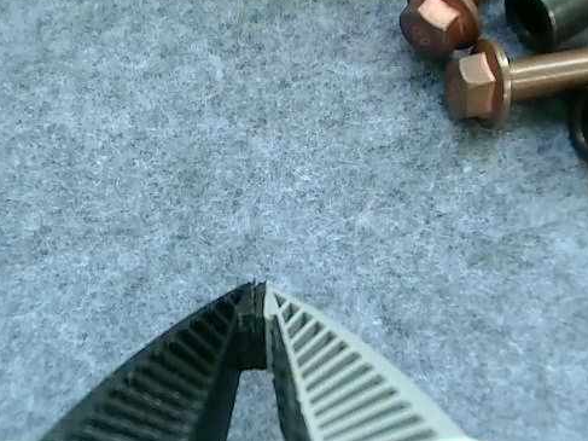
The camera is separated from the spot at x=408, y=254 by 13 cm.
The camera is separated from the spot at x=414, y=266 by 13 cm.
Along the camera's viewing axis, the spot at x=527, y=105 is 13 cm out.
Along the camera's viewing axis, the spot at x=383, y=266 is 13 cm out.
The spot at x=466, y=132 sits 13 cm from the camera.
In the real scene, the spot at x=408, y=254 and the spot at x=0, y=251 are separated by 10 cm, point to point.
